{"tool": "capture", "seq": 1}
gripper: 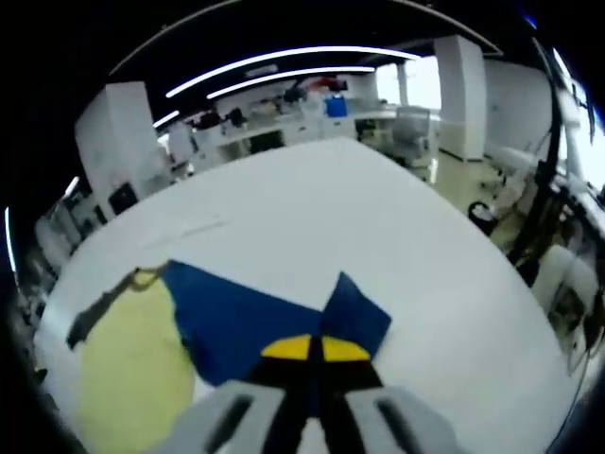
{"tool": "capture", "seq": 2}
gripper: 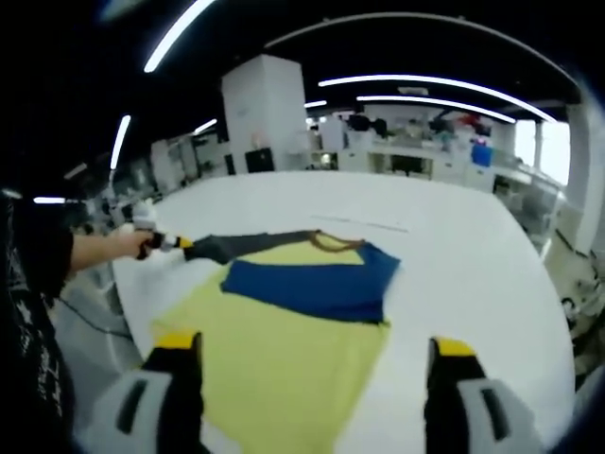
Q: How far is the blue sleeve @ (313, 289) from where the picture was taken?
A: 33.4 cm.
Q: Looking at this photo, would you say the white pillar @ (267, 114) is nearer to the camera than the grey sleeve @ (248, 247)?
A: No.
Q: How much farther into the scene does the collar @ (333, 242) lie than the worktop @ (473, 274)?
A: 15.9 cm.
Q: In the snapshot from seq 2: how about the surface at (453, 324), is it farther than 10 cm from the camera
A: Yes.
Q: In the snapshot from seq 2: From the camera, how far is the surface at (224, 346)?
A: 24.7 cm.
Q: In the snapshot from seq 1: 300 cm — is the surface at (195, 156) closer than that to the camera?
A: Yes.
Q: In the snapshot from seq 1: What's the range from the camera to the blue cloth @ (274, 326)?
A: 20.0 cm.
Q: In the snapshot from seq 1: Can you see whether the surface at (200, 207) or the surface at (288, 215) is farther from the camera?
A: The surface at (200, 207).
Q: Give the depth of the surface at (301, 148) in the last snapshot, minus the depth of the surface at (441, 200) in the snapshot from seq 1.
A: 225.8 cm.
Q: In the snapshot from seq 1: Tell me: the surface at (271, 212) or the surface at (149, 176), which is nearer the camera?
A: The surface at (271, 212).
